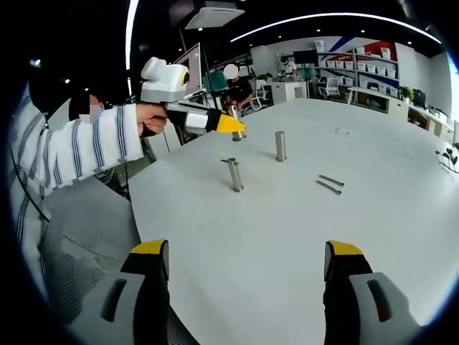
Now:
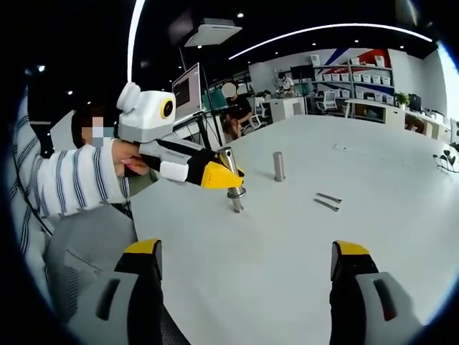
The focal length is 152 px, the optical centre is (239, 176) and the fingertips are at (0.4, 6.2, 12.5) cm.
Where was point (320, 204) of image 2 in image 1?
[322, 186]
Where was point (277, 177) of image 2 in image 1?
[279, 157]
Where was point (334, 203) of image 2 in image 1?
[337, 186]
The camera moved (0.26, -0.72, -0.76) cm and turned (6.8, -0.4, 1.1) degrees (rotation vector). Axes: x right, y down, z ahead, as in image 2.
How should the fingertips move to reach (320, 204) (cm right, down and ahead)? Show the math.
Same point in image 1: (322, 186)
Lens distortion: too large to triangulate
Estimated depth ≈ 24.1 cm
Right of the camera ≈ 14.4 cm
Down from the camera ≈ 5.0 cm
From the fingertips = (right, down, depth) - fingertips = (14.4, 5.0, 24.1) - (0.4, 6.2, 12.5) = (14.0, -1.2, 11.6) cm
If I closed now, would that point be between the fingertips? no
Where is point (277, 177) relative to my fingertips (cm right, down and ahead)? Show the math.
Same point in image 1: (279, 157)
Lens distortion: small
With the camera's turn undone = (279, 157) rotated by (-6.8, 0.4, -1.1) degrees = (280, 174)
Shift in x = 280 - 277 = 3 px, too small to triangulate
Estimated depth ≈ 33.2 cm
Right of the camera ≈ 8.6 cm
Down from the camera ≈ 0.2 cm
From the fingertips = (right, down, depth) - fingertips = (8.6, 0.2, 33.2) - (0.4, 6.2, 12.5) = (8.2, -6.0, 20.7) cm
If I closed now, would that point be between the fingertips? no
